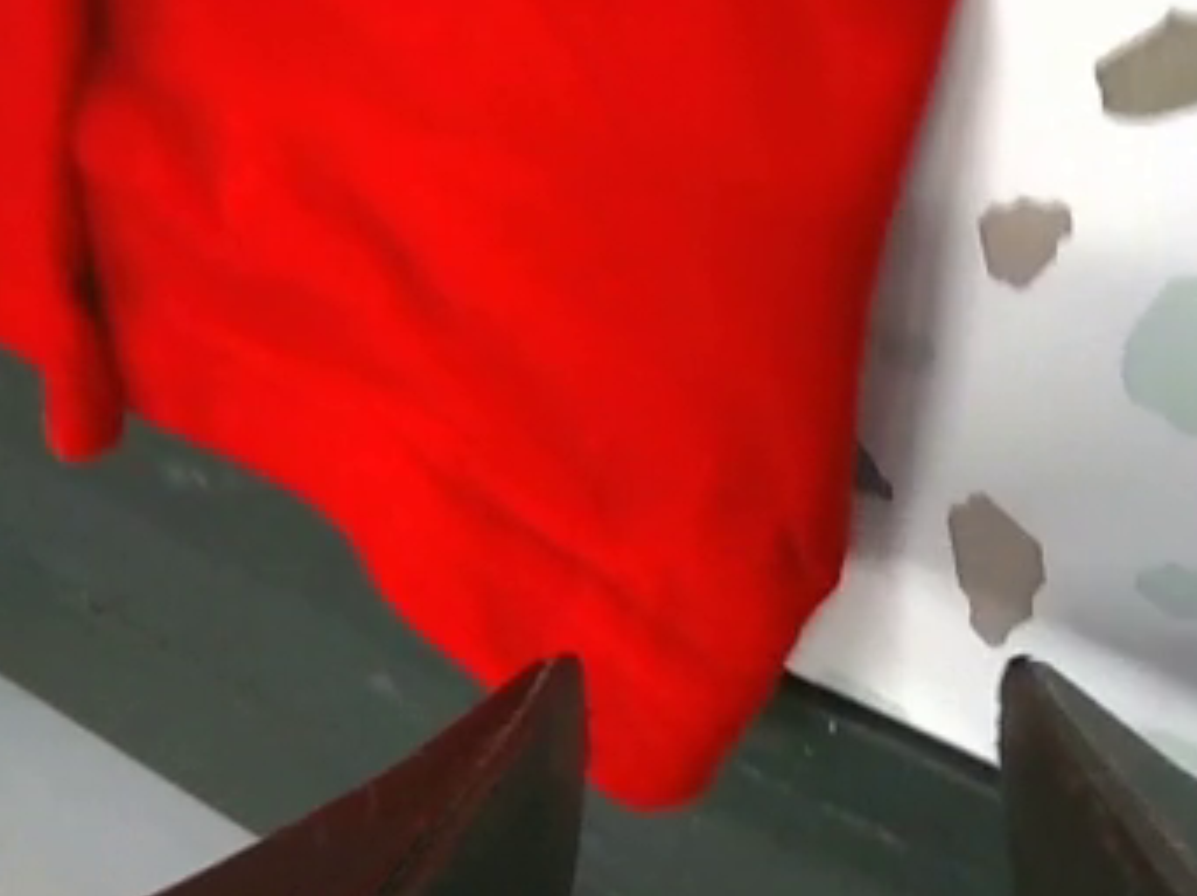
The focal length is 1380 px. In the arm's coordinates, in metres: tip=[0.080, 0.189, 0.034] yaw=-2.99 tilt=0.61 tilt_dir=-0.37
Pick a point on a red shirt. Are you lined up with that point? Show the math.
Red shirt: at (460, 71)
Spot straight below the gripper: (906, 551)
Gap right in the image ≈ -0.055 m
Gap up in the image ≈ 0.053 m
Image right, in the arm's axes = (cos(yaw), sin(yaw)) = (cos(-2.99), sin(-2.99)) = (-0.989, -0.151)
Image up, in the arm's axes = (-sin(yaw), cos(yaw)) = (0.151, -0.989)
Move = gap right × image right + gap up × image up = -0.055 × (-0.989, -0.151) + 0.053 × (0.151, -0.989) = (0.062, -0.044) m
Goal = tip + move = (0.080, 0.189) + (0.062, -0.044) = (0.142, 0.145) m
Distance to move = √(0.062² + (-0.044)²) = 0.076 m
Lined up (within 0.02 m)? 0.076 ≥ 0.02, so no
